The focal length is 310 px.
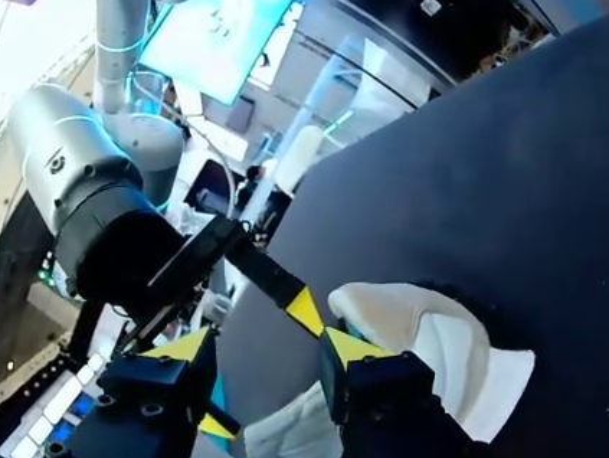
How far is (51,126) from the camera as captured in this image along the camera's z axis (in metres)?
0.185

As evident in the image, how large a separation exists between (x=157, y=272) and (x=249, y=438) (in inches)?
4.84

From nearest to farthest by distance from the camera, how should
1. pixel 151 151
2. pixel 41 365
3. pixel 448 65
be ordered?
pixel 151 151
pixel 448 65
pixel 41 365

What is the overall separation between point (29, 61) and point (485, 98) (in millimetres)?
5578

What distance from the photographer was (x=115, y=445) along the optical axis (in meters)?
0.048

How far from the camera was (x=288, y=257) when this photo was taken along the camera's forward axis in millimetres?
719

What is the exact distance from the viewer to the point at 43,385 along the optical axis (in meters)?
3.969

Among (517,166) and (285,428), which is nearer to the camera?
(285,428)

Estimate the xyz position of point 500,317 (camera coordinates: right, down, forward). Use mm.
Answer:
(135, 61, 170)

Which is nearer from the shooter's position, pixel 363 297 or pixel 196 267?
pixel 363 297

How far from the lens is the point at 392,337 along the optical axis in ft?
0.384

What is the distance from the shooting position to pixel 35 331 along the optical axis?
14.154ft

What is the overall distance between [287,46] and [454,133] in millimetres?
3801

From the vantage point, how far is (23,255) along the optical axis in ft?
12.984

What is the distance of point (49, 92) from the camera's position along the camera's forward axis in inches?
8.17

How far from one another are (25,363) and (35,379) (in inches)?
16.59

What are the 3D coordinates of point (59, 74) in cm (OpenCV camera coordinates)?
(-415.9, -267.9, 347.6)

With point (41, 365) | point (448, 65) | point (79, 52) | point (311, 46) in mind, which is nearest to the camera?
point (448, 65)

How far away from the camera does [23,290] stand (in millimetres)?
4131

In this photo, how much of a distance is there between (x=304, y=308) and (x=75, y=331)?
761.7 centimetres

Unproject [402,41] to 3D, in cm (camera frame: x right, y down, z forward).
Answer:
(60.0, -106.5, 145.7)

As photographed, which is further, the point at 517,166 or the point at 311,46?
the point at 311,46
